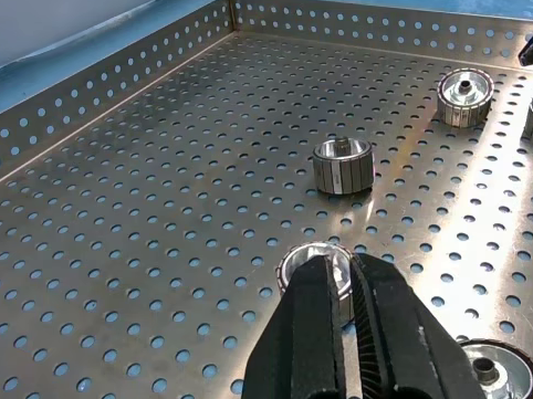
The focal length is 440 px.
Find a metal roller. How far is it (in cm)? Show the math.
Position in the image: (342, 161)
Edges: (313, 165), (373, 165)
Span in pixels = 373 - 313 = 60 px
Physical span: about 3.4 cm
Depth = focal length * physical span / span in pixels = 440 * 3.4 / 60 = 24.9 cm
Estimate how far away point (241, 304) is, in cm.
20.4
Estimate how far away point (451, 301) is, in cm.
19.5
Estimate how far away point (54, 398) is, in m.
0.176
